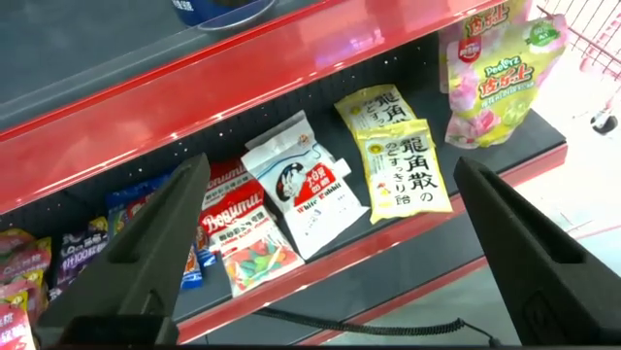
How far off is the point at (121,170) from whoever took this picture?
I'd estimate 24.0 in.
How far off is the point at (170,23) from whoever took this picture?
I'd estimate 7.5 in.
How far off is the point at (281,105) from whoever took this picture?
I'd estimate 25.0 in.
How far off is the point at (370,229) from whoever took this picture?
I'd estimate 21.3 in.
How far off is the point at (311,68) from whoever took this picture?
I'd estimate 7.7 in.
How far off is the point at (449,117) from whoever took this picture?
I'd estimate 24.7 in.
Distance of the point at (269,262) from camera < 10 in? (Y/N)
N
